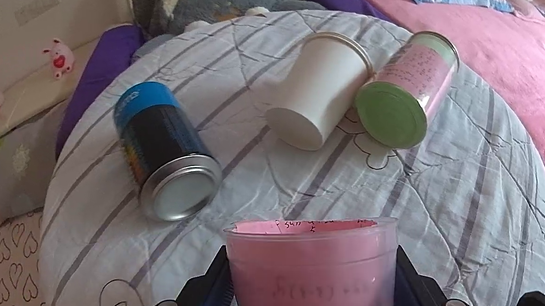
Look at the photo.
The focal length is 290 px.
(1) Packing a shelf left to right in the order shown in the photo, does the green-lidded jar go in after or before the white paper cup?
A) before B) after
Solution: B
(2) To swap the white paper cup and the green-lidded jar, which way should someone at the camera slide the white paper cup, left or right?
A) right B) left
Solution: A
